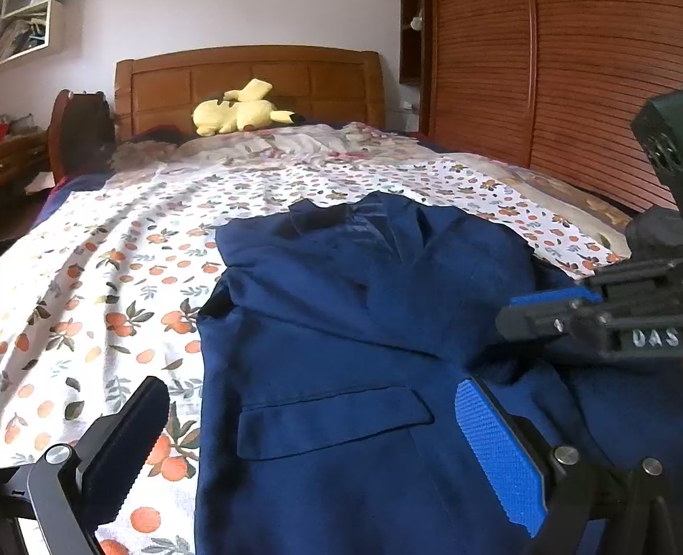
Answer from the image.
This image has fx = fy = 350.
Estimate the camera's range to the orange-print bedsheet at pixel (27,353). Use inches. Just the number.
9.6
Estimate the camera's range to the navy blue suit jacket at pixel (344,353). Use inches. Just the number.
11.4
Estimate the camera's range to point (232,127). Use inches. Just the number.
58.4
